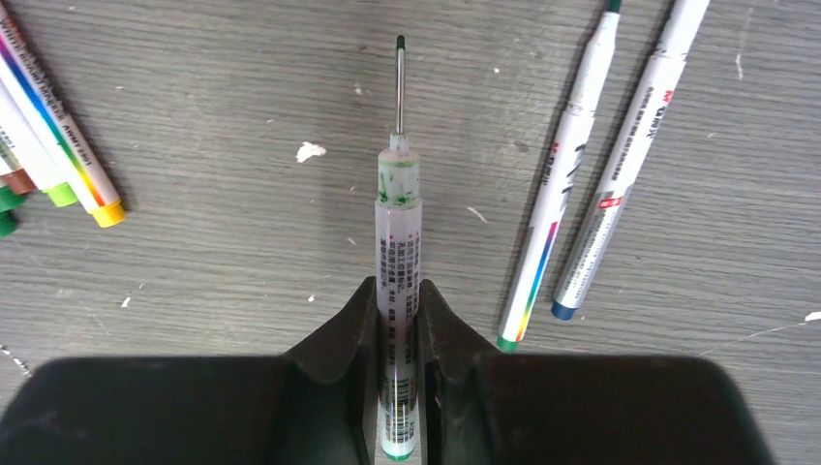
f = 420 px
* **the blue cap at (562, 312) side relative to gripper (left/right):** right
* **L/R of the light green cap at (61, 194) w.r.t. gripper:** left
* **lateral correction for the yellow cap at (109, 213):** left
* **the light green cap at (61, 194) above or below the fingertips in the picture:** above
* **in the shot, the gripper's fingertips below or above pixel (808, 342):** above
